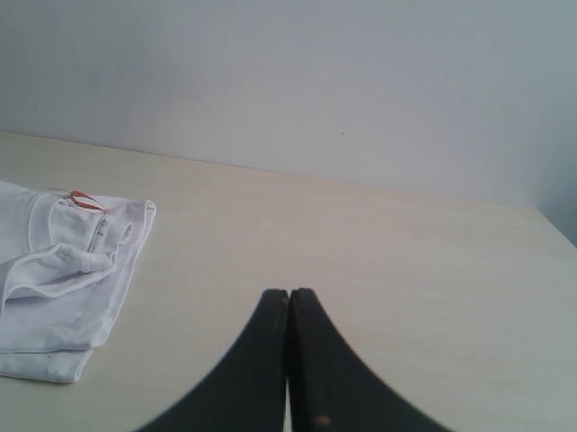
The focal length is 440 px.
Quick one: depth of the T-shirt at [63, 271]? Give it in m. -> That's 0.414 meters.
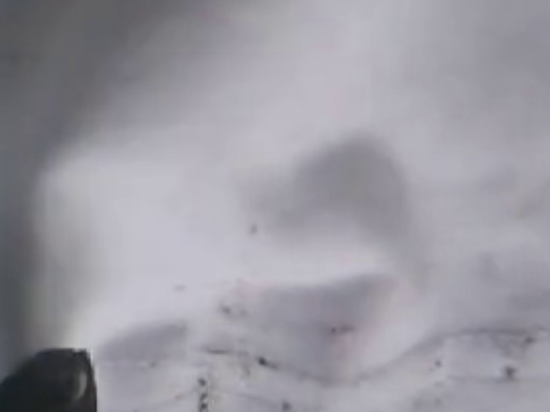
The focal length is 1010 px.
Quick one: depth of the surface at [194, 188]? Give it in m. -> That's 0.142 meters.
